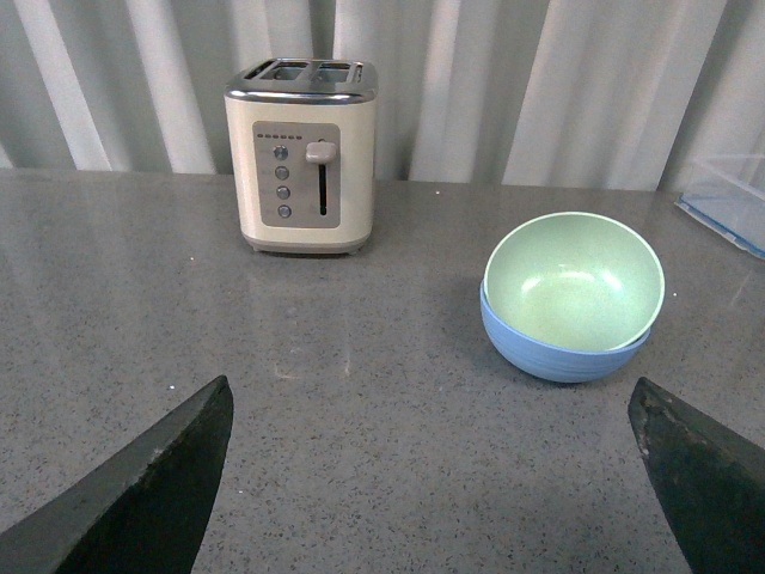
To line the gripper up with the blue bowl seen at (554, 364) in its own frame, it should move 117 millimetres right and 149 millimetres down.
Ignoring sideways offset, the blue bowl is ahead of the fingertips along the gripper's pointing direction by 198 millimetres.
